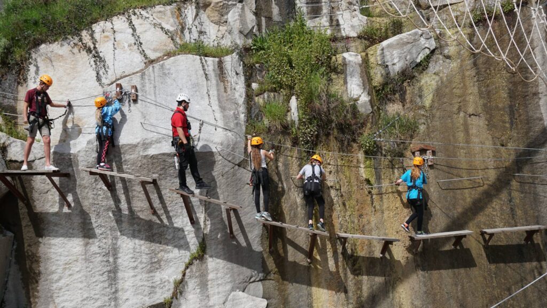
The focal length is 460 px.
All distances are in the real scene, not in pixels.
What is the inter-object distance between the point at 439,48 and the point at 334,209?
515 centimetres

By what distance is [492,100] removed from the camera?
36.3ft

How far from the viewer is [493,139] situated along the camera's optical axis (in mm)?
10844

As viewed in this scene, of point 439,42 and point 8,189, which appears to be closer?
point 8,189

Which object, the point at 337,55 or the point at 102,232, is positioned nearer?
the point at 102,232

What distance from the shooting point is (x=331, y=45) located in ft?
40.3

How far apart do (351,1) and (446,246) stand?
720 centimetres

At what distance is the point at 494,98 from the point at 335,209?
4.75 m

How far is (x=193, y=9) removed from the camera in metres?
12.6

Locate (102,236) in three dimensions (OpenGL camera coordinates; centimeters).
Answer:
(-370, -178, -997)

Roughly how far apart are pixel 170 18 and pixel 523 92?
29.8ft

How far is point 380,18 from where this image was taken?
12945mm

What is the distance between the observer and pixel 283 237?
10.4m

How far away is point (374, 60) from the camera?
11945mm

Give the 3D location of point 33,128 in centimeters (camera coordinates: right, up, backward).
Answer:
(-495, 54, -949)

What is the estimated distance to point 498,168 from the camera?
10641mm

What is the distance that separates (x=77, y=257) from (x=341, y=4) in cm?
942

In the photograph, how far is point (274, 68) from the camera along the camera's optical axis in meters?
11.7

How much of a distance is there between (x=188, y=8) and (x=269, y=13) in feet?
7.28

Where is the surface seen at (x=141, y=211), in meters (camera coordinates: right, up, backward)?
(-2.94, -1.28, -10.21)
